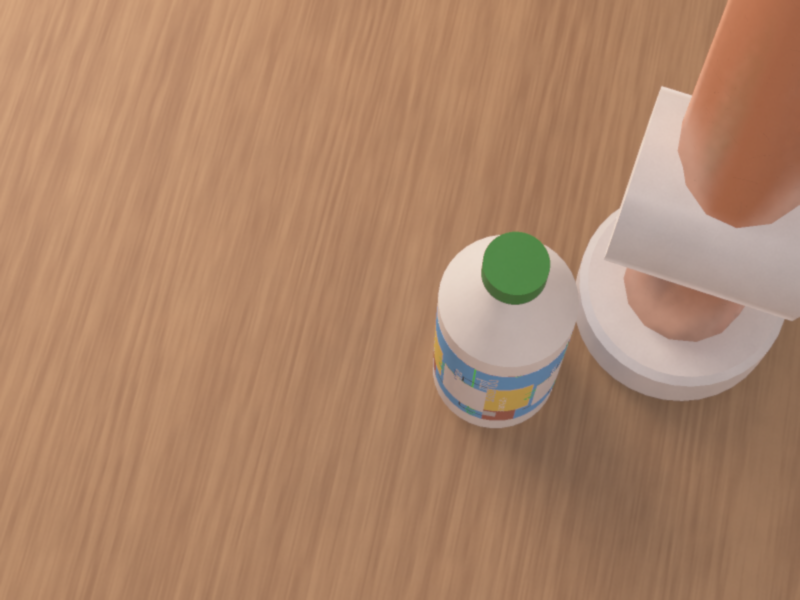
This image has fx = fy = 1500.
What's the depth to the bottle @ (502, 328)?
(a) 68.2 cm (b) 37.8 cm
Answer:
(a)
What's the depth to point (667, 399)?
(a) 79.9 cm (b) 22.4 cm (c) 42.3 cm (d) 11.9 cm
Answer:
(a)
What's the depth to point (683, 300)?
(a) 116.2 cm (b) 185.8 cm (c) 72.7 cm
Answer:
(c)
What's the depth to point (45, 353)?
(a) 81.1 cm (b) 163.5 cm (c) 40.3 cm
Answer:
(a)
